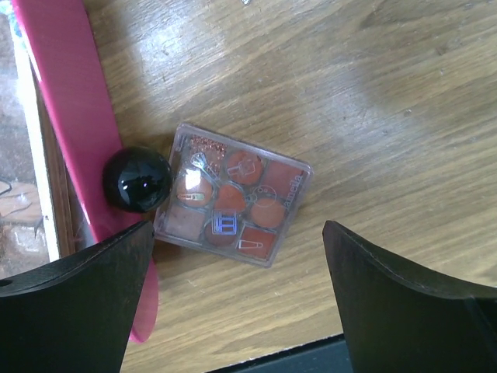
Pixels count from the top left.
| the small black ball horizontal side vs hand | left |
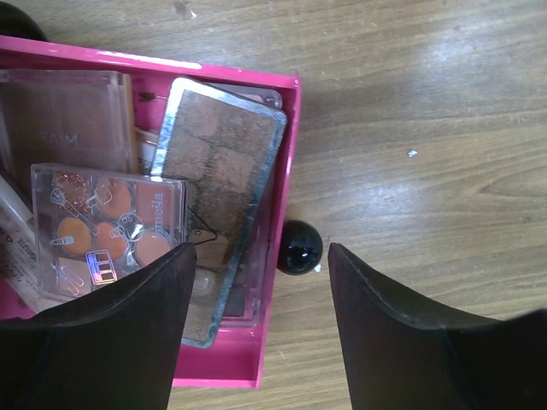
| the small black ball seen at [301, 249] horizontal side vs hand | right |
